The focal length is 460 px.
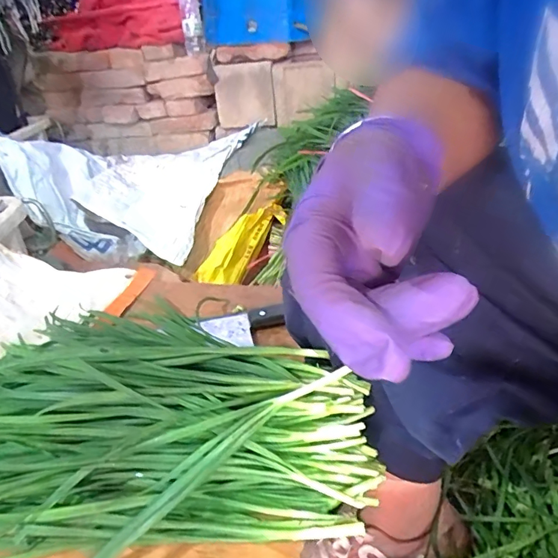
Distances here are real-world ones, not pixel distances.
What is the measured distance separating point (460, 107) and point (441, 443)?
253mm

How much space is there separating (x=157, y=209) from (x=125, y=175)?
0.614ft

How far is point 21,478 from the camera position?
1.257 feet

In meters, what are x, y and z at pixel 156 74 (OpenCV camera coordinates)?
(-0.410, -0.683, 1.550)

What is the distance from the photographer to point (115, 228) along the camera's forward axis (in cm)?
143.8

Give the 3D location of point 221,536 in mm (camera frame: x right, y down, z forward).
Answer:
(-43, 194, 350)

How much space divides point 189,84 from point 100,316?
121.1 centimetres

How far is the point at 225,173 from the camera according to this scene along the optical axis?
131.0 centimetres

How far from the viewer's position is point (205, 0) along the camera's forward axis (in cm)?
153.3

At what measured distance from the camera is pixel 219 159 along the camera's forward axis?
1.367 metres

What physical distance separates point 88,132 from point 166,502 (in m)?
1.691

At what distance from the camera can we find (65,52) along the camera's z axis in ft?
5.162

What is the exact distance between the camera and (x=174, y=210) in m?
1.223

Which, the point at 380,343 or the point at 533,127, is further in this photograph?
the point at 533,127

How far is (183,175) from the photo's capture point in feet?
4.459

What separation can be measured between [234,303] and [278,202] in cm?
43.4

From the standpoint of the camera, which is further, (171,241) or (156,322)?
(171,241)

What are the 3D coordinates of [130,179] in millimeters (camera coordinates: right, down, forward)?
(-426, -286, 1336)

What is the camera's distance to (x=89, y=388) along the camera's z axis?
44.0cm

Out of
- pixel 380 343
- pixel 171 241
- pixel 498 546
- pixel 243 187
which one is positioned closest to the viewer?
pixel 380 343

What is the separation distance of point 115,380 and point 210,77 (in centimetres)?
137.7

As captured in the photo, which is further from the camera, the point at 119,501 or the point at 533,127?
the point at 119,501

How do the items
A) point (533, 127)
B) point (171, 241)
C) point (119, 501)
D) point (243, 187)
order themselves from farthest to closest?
point (243, 187) > point (171, 241) > point (119, 501) > point (533, 127)
